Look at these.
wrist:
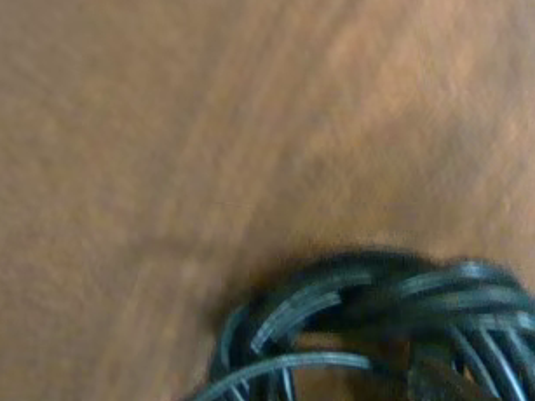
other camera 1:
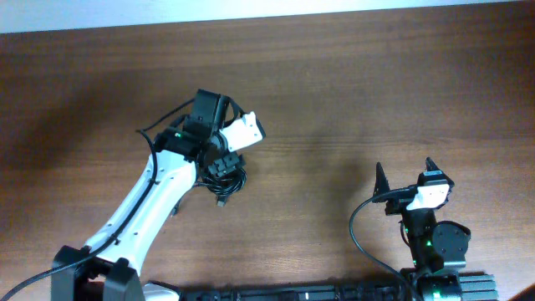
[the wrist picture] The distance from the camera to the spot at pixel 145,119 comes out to 8.4 inches.
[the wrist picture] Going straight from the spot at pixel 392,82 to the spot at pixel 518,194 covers 2.1 inches.
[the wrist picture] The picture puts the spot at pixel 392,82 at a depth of 7.7 inches.
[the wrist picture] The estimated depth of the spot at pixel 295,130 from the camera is 8.0 inches.
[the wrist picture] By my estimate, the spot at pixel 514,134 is 7.6 inches from the camera.
